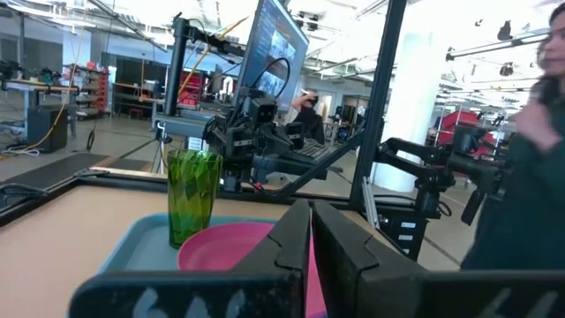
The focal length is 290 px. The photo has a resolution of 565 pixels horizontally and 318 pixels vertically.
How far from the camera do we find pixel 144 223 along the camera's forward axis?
0.496m

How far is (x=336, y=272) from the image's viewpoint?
7.3 cm

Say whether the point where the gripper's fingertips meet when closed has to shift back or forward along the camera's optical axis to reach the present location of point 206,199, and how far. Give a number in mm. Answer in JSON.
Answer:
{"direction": "forward", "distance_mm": 368}

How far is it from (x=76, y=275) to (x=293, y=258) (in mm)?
430

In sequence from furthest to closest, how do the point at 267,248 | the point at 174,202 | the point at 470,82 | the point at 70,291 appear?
the point at 470,82, the point at 174,202, the point at 70,291, the point at 267,248

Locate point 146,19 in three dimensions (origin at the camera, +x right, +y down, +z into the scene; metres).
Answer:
(-2.394, -2.464, 4.911)

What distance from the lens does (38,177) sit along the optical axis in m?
2.632

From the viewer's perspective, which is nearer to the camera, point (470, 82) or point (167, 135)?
point (167, 135)

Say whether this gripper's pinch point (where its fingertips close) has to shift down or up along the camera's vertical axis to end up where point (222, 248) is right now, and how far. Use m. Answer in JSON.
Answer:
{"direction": "down", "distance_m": 0.122}

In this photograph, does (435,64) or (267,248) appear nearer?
(267,248)

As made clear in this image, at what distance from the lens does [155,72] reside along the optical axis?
5.071 metres

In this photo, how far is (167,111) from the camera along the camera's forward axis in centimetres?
117.7

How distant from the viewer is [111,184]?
679mm

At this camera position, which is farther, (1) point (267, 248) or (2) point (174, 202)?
(2) point (174, 202)

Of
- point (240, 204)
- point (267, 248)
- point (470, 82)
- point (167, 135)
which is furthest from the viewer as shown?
point (470, 82)

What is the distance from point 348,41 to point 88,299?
5363mm

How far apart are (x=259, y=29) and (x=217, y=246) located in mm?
762

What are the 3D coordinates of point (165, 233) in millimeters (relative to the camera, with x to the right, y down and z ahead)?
(-210, 126, 501)

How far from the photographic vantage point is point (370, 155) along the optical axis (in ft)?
2.627

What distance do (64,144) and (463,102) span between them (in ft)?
20.043

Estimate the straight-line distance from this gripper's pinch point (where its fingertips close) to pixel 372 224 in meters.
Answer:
0.669

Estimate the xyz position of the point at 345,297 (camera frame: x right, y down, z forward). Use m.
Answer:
(0.014, 0.032, 0.067)

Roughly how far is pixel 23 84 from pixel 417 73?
5046 mm

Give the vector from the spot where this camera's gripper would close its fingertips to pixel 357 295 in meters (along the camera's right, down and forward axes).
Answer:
(0.005, 0.009, -0.050)

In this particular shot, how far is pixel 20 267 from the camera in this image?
36.8 centimetres

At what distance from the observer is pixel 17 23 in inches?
184.32

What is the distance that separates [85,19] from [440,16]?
557.9cm
